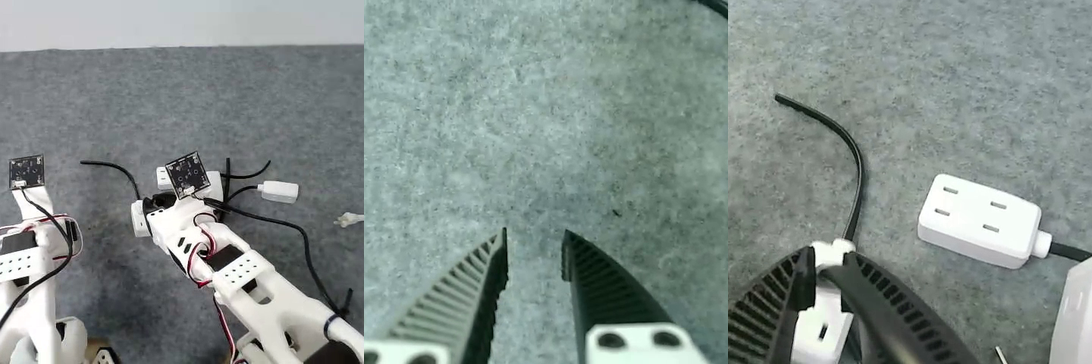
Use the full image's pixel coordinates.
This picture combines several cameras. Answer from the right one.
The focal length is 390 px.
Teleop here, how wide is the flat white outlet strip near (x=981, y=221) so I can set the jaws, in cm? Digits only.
3.2
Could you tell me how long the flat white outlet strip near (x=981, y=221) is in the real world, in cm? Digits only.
5.7
